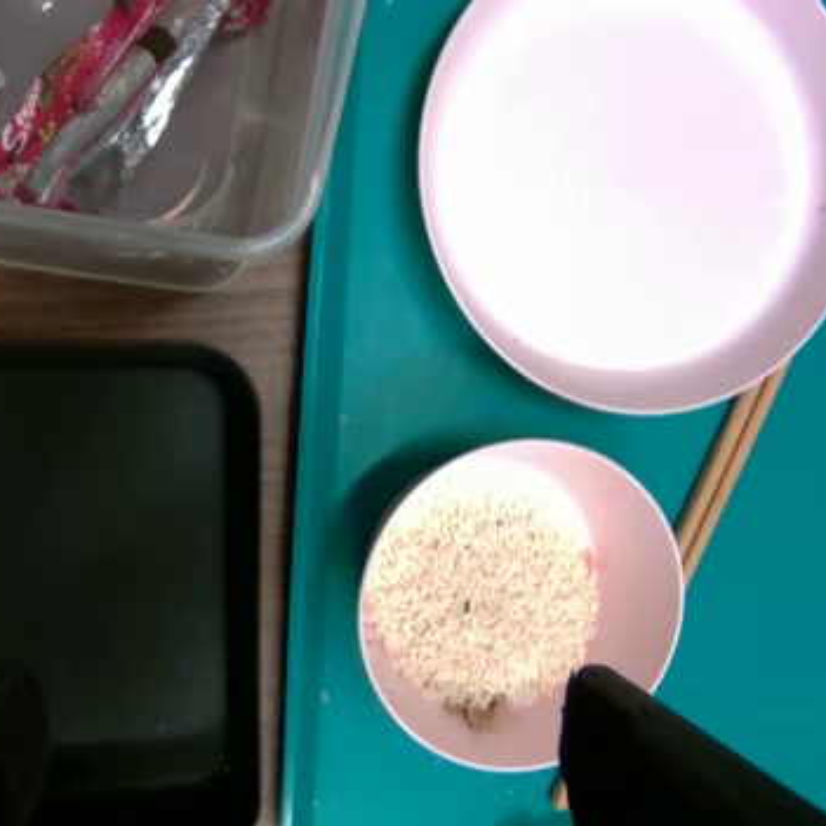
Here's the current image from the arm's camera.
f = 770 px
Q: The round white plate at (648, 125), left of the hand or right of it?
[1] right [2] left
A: 1
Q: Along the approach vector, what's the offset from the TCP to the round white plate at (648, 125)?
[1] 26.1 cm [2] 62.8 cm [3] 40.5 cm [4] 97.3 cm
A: 1
